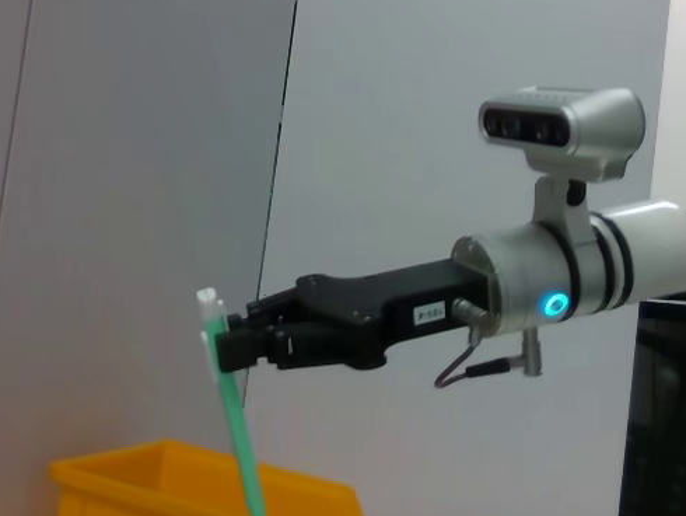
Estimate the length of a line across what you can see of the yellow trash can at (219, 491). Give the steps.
Real size ≈ 21.6 cm
Endpoints: (59, 491), (354, 491)
Apparent size = 354 - 59 = 295 px
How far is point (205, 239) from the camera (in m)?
0.833
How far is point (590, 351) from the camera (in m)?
0.861
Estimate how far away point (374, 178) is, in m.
0.931
